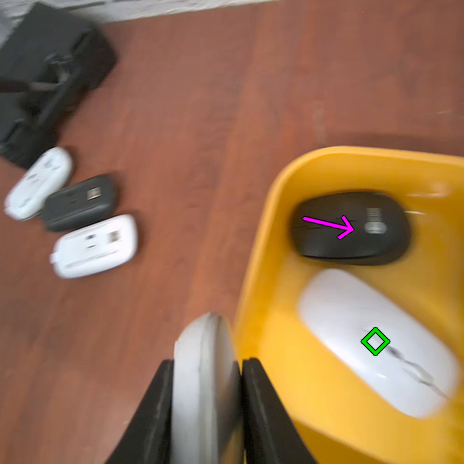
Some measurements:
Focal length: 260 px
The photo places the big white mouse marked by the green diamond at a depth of 7.8 inches.
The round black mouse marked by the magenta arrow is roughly 2.3 inches across.
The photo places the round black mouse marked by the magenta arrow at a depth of 8.6 inches.
